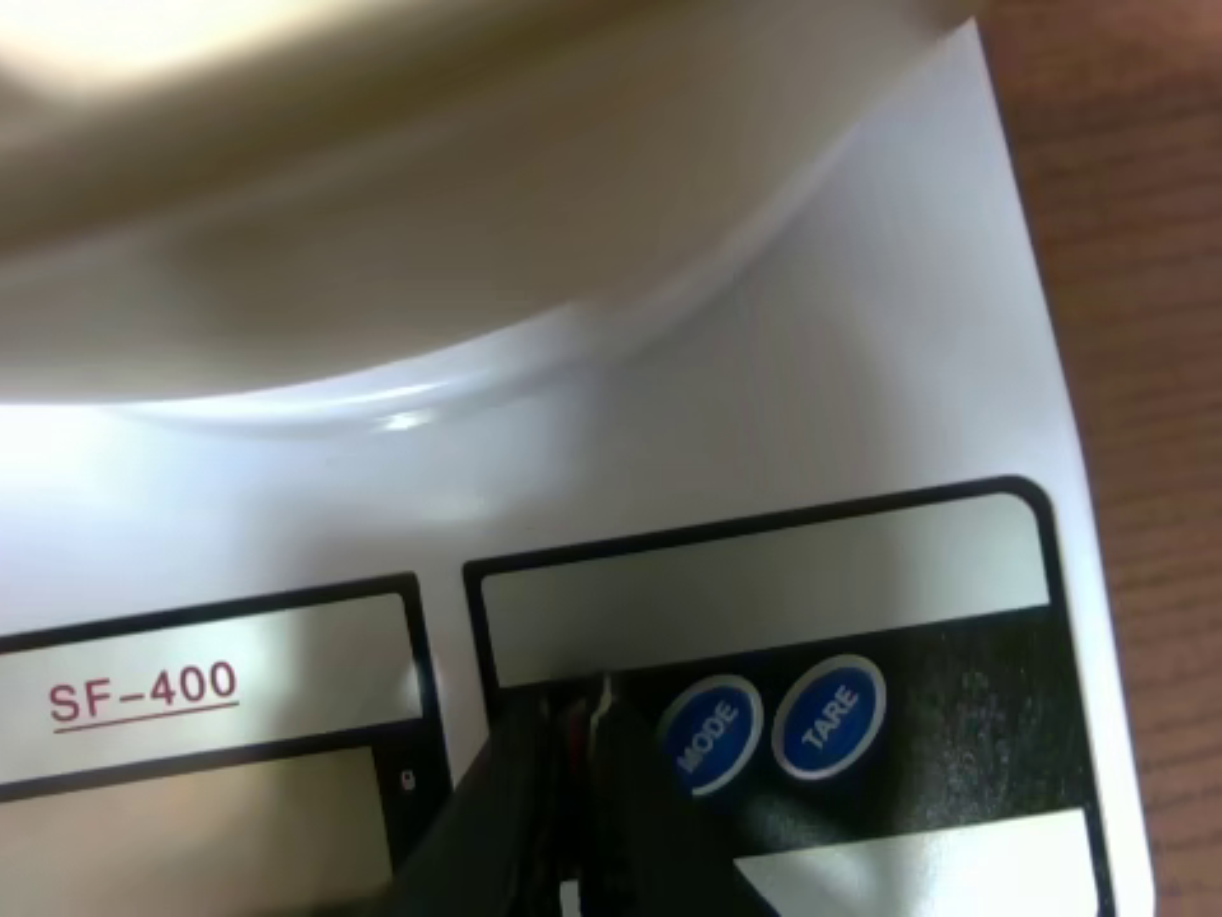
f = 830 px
Before I pick it up, is the blue TARE button at column 833, row 709 wider than 1 inch? Write 1 for yes and 0 for no. -> 0
I need the actual distance from the blue TARE button at column 833, row 709 to the white scale at column 765, row 505, not the on-screen one. No need to be exact. Reply in plain English. -> Roughly 1 inch in a straight line.
How much distance separates the camera from the blue TARE button at column 833, row 709? No need to be exact. Reply in plain English. -> I'd say 4 inches.
